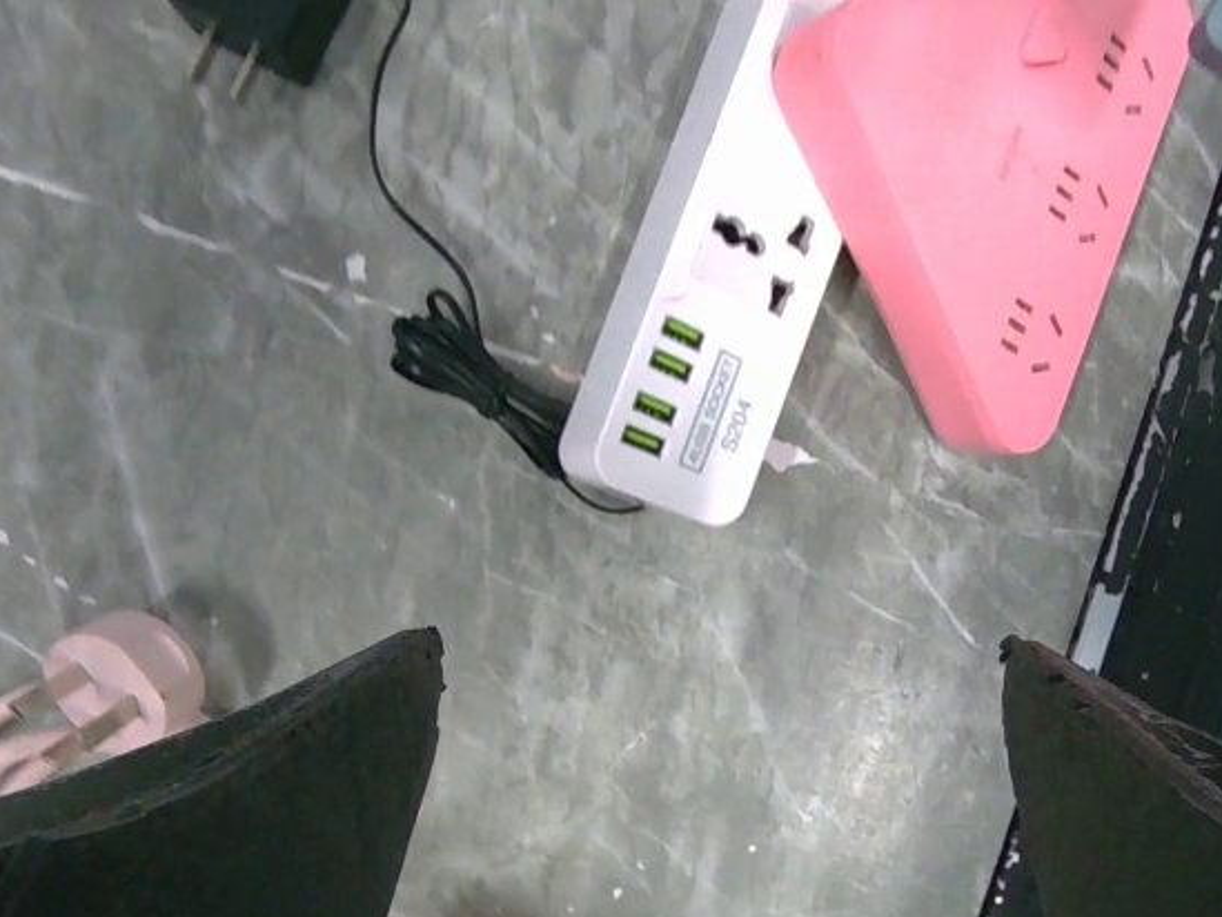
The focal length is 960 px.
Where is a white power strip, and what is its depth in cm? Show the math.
Location: (686, 383)
Edge pixels: (644, 220), (824, 285)
Size in the image = √((824 − 644)² + (285 − 220)²) = 191 px
True size ≈ 5.5 cm
Distance = focal length × true size / size in the image = 960 × 5.5 / 191 = 27.6 cm
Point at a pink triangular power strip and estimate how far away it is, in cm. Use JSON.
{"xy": [973, 110], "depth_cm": 26.1}
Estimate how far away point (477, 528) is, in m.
0.296
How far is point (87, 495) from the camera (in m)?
0.280
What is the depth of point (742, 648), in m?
0.308
